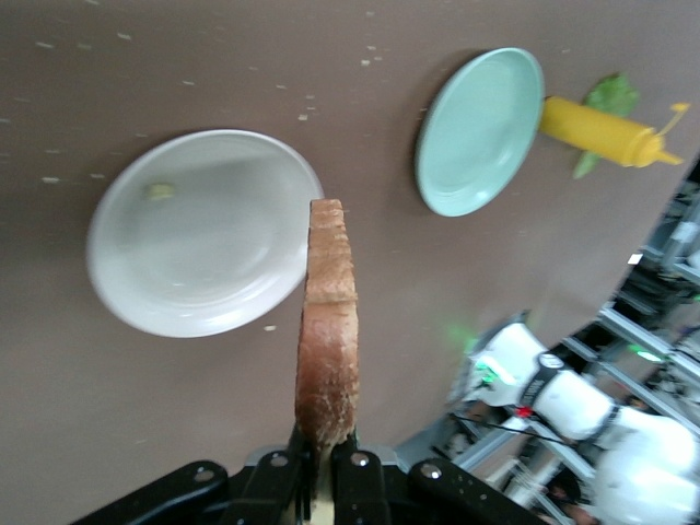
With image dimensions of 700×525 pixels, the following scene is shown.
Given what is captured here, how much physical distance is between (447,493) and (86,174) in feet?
1.014

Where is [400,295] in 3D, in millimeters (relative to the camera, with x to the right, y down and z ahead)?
(69, 42, 622)

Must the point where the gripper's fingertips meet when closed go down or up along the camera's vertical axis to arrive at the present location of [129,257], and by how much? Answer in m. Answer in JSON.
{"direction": "up", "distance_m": 0.070}

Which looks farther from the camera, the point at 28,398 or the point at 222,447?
the point at 222,447

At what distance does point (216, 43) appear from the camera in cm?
29.9

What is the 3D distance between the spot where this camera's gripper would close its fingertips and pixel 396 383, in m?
0.628

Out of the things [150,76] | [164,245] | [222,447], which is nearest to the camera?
[150,76]

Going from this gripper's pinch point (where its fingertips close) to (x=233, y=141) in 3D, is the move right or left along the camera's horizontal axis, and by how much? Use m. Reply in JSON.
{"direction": "left", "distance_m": 0.083}

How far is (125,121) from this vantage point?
29.1cm

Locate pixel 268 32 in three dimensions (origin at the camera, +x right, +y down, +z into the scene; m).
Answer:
(-0.064, -0.176, 0.316)

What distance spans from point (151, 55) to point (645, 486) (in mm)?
884

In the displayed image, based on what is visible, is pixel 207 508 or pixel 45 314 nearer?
pixel 207 508

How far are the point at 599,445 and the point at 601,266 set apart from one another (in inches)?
20.83

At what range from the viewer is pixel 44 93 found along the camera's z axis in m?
0.259

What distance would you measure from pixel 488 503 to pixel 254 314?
36.2 cm

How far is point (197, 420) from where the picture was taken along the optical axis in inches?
19.77

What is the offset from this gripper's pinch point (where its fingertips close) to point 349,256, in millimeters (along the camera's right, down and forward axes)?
(9, -66, 1)

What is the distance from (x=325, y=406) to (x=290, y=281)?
1.050 feet

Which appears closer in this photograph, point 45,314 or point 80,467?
point 45,314

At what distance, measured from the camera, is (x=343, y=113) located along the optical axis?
0.392 m

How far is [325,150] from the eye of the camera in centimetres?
40.1

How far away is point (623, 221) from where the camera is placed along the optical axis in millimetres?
1055

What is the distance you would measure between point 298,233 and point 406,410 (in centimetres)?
57.8

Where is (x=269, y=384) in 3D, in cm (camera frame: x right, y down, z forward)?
(-10.9, 15.2, 54.7)

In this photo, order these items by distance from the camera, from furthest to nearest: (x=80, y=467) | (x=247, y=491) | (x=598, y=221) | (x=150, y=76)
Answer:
(x=598, y=221)
(x=80, y=467)
(x=150, y=76)
(x=247, y=491)

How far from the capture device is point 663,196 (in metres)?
1.145

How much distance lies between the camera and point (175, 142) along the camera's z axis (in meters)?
0.302
